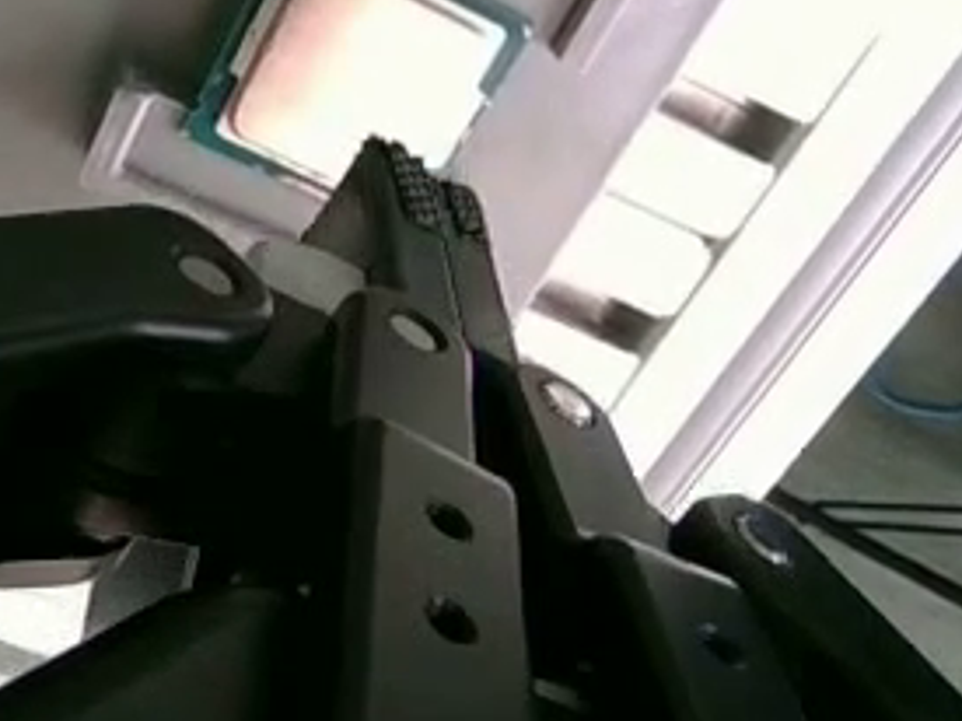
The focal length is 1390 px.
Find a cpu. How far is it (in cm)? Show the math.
Position in the image: (355, 57)
Edges: (237, 14), (462, 135)
Span in pixels = sqrt((462 - 237)^2 + (135 - 14)^2) = 255 px
Actual span ≈ 3.6 cm
Depth = focal length * actual span / span in pixels = 1390 * 3.6 / 255 = 19.6 cm
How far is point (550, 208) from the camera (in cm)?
22.0
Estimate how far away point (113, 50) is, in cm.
20.6
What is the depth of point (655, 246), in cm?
23.0
